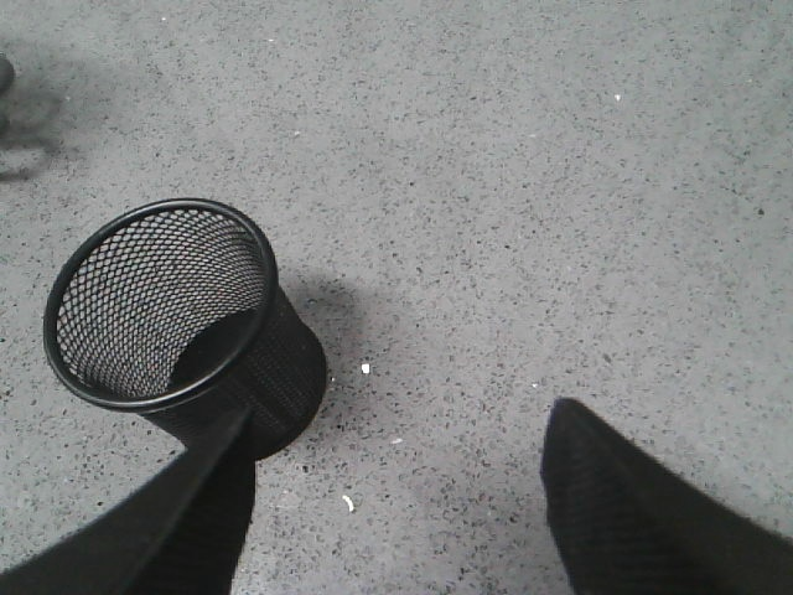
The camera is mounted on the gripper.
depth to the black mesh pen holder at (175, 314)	0.300m
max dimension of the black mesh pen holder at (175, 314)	0.124m
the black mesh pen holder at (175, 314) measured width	0.085m
